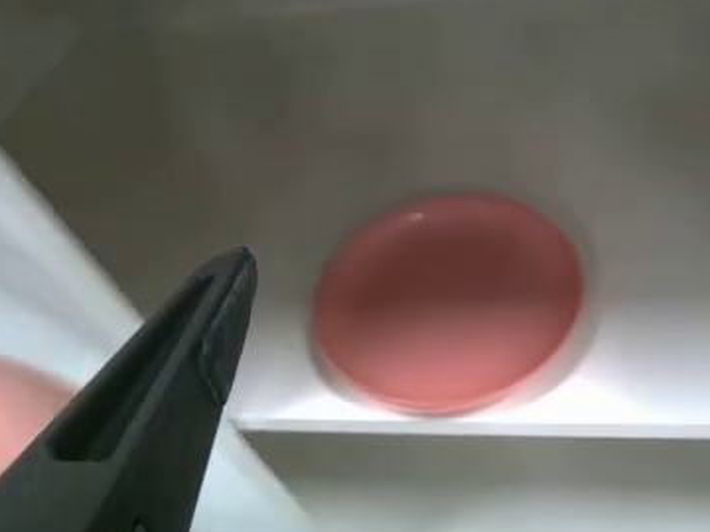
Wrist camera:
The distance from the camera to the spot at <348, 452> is 0.660 metres.
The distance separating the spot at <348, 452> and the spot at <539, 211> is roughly 0.352 metres.
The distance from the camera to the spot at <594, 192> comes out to 0.425 metres.
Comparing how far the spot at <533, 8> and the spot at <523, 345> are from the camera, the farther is the spot at <533, 8>.
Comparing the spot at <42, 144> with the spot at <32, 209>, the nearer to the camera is the spot at <32, 209>.
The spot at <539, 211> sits 0.426 metres from the camera.
